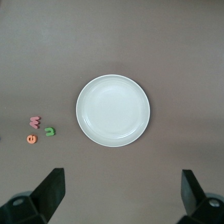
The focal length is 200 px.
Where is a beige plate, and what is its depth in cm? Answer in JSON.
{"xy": [112, 111], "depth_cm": 55.4}
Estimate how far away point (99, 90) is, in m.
0.54
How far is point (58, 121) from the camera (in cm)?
57.0
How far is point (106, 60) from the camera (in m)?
0.54
